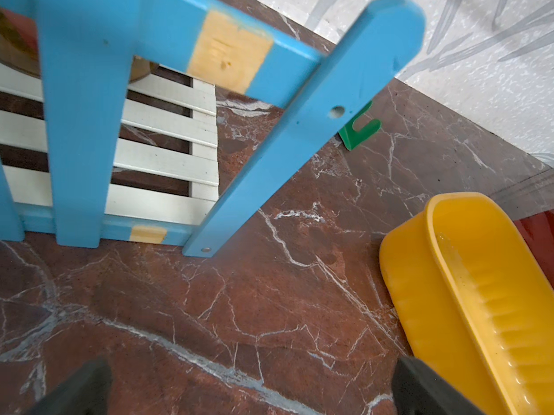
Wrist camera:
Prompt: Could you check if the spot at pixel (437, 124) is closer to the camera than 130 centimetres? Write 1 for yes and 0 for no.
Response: 1

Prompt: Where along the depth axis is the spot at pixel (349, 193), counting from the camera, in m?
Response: 0.317

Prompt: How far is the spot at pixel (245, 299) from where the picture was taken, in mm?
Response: 206

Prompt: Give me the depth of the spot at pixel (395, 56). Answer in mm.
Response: 87

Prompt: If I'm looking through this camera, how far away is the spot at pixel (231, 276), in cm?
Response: 20.6

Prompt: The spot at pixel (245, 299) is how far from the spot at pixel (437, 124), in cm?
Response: 46.7

